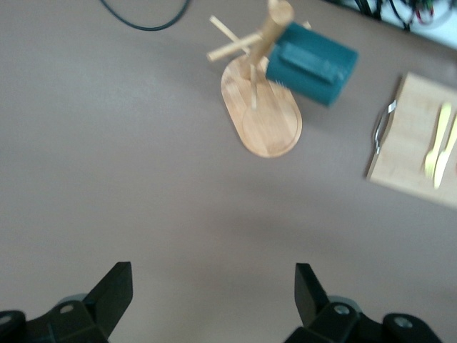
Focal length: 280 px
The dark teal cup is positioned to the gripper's right.
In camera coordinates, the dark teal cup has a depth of 32.7 cm.
